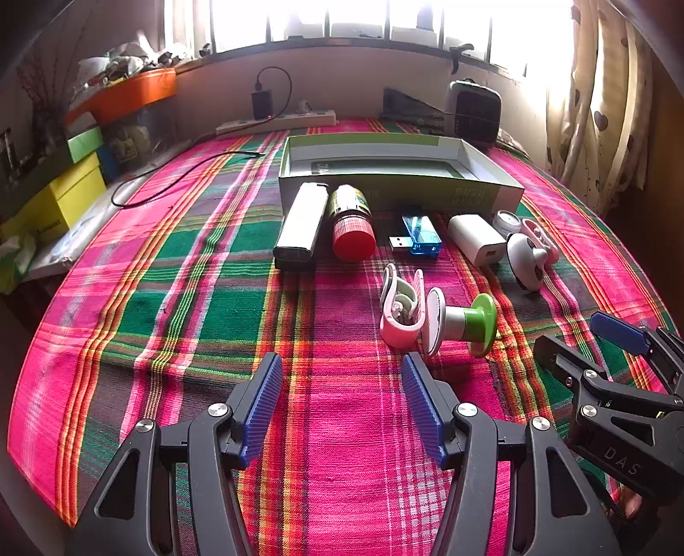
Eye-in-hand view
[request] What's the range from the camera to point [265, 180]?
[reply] roughly 27.0 cm
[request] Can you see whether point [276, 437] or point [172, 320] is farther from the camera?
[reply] point [172, 320]
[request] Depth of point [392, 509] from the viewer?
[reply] roughly 7.8 cm
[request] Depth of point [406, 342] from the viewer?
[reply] roughly 12.8 cm
